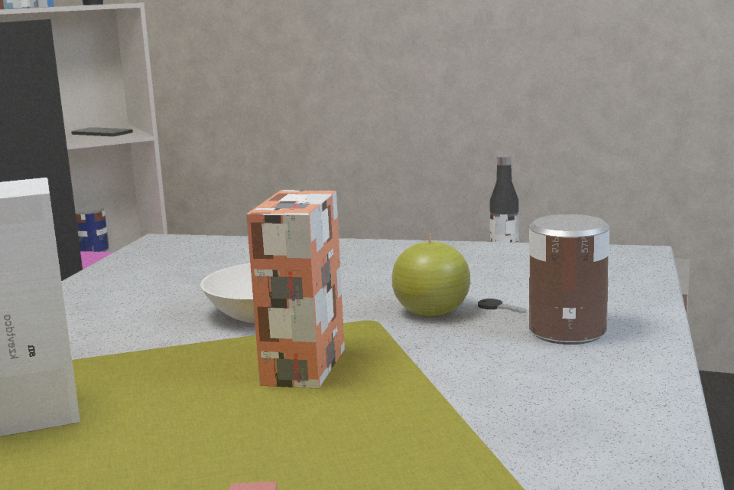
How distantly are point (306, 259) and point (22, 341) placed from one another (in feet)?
0.761

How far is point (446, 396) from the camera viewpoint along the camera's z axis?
2.567 feet

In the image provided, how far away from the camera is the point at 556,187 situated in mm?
3019

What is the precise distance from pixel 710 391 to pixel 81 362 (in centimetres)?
239.7

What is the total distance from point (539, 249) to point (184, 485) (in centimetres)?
39.3

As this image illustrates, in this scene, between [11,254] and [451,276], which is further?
[451,276]

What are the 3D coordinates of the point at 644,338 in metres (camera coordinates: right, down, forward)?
(0.263, 0.088, 0.889)

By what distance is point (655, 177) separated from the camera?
2907 millimetres

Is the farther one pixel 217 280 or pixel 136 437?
pixel 217 280

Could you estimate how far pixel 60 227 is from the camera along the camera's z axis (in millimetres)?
1366

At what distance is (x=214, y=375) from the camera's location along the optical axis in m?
0.846

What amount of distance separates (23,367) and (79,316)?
0.289 meters

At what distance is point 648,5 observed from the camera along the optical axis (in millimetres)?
2784

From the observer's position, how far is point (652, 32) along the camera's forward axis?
9.185 feet

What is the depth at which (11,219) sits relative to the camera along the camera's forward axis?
708 millimetres

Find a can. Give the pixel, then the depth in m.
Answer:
(568, 278), 0.860 m

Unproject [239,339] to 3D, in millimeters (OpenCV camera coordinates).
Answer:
(-126, 94, 931)

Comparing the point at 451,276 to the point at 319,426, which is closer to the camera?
the point at 319,426
